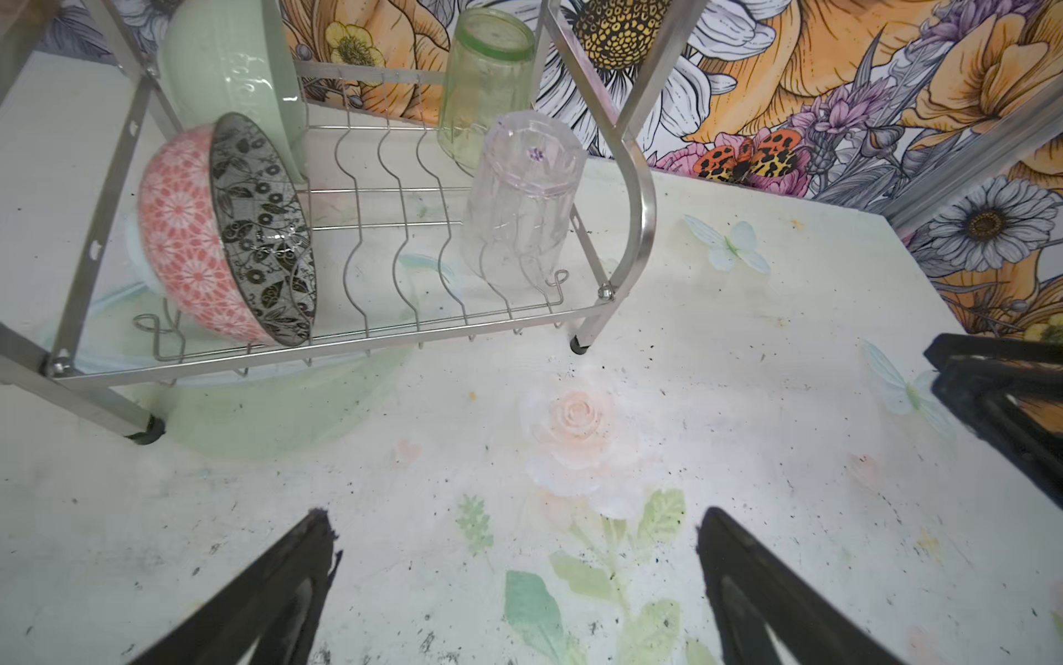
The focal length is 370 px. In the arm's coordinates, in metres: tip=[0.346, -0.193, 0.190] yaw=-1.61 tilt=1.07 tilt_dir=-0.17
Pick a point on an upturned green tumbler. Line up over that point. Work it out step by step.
Upturned green tumbler: pixel (486, 75)
Spot straight below the gripper: (448, 567)
Error right in the picture ~ -0.012 m (measured in the arm's xy plane; from this camera angle, the point appears right of the landing spot)
Error up in the picture ~ 0.297 m
Picture right, in the arm's axes = (cos(yaw), sin(yaw)) = (cos(-1.61), sin(-1.61)) = (-0.039, -0.999)
Picture up, in the arm's axes = (-sin(yaw), cos(yaw)) = (0.999, -0.039)
Move = error right * picture right + error up * picture up = -0.012 * (-0.039, -0.999) + 0.297 * (0.999, -0.039) = (0.297, 0.000) m
Target = tip + move = (0.346, -0.193) + (0.297, 0.000) = (0.643, -0.193) m
Length of the move = sqrt(0.297**2 + 0.000**2) = 0.297 m
Lined up before the move (within 0.02 m)? 0.297 >= 0.02, so no
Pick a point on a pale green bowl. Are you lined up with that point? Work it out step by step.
Pale green bowl: pixel (230, 70)
Spot straight below the gripper: (448, 567)
Error right in the picture ~ -0.157 m
Error up in the picture ~ 0.219 m
Picture right, in the arm's axes = (cos(yaw), sin(yaw)) = (cos(-1.61), sin(-1.61)) = (-0.039, -0.999)
Picture up, in the arm's axes = (-sin(yaw), cos(yaw)) = (0.999, -0.039)
Move = error right * picture right + error up * picture up = -0.157 * (-0.039, -0.999) + 0.219 * (0.999, -0.039) = (0.225, 0.148) m
Target = tip + move = (0.346, -0.193) + (0.225, 0.148) = (0.571, -0.045) m
Length of the move = sqrt(0.225**2 + 0.148**2) = 0.269 m
Lined up (within 0.02 m)? 0.269 >= 0.02, so no
